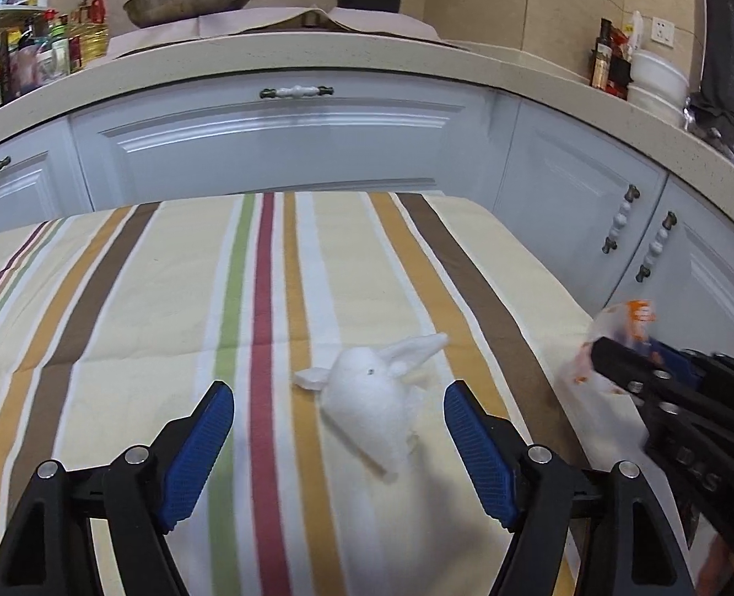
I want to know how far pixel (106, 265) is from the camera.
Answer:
223 mm, roughly.
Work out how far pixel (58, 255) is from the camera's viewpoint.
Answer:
Depth: 226 mm.
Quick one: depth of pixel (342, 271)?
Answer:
Pixel (342, 271) sits about 240 mm away.
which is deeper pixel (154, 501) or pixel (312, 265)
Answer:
Pixel (312, 265), by depth.
